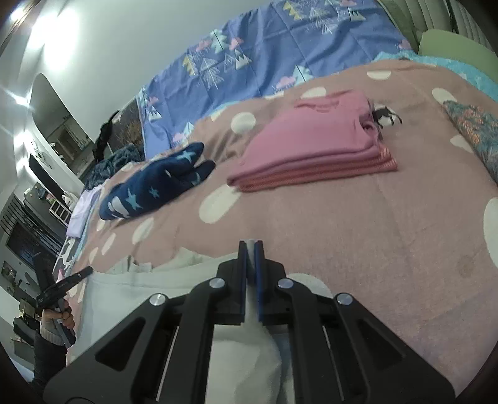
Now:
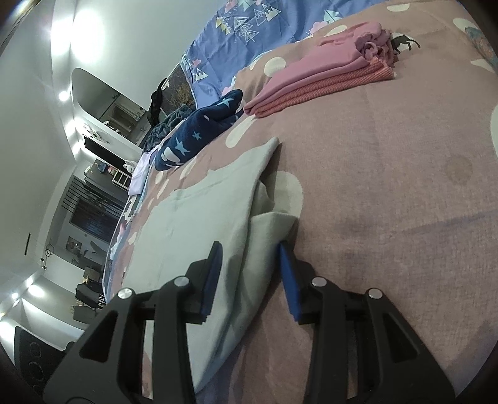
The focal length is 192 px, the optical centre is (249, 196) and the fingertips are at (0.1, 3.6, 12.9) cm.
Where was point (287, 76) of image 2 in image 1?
[285, 152]
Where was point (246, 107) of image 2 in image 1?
[226, 175]
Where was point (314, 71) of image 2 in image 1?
[321, 153]
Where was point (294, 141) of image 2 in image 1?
[312, 238]
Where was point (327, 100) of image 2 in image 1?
[338, 188]
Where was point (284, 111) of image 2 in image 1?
[280, 192]
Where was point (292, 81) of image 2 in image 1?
[294, 159]
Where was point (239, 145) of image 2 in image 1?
[226, 225]
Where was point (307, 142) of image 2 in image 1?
[334, 243]
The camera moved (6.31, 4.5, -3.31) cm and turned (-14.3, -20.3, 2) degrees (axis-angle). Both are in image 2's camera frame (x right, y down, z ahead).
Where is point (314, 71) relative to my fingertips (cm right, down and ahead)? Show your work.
Same point in image 1: (321, 153)
Lens distortion: large, but it mostly cancels out here
Corrected for the turn = (321, 153) rotated by (14.3, 20.3, -2) degrees = (427, 74)
Shift in x = 427 − 314 = 113 px
Pixels from centre = 427 − 249 = 178 px
Depth = (focal length × move right − pixels from centre × move ahead) / shift = (192 × 6.31 − 178 × (-3.31)) / 113 = (1211.52 − (-589.18)) / 113 = 1800.7 / 113 = 15.9 cm
Right of the camera ≈ 6.7 cm
Down from the camera ≈ -13.0 cm
Offset = (right, down, depth) − fingertips = (6.7, -13.0, 15.9) − (0.1, 3.6, 12.9) = (6.6, -16.6, 3.0) cm
If I closed now, would that point be between the fingertips? no
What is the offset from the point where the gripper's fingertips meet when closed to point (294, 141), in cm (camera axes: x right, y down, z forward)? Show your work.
Same point in image 1: (312, 238)
Lens distortion: small
Corrected for the turn = (312, 238) rotated by (14.3, 20.3, -2) degrees = (400, 189)
Shift in x = 400 − 294 = 106 px
Pixels from centre = 400 − 249 = 151 px
Depth = (focal length × move right − pixels from centre × move ahead) / shift = (192 × 6.31 − 151 × (-3.31)) / 106 = (1211.52 − (-499.81)) / 106 = 1711.33 / 106 = 16.1 cm
Right of the camera ≈ 4.0 cm
Down from the camera ≈ -4.9 cm
Offset = (right, down, depth) − fingertips = (4.0, -4.9, 16.1) − (0.1, 3.6, 12.9) = (3.9, -8.5, 3.2) cm
If I closed now, would that point be between the fingertips? no
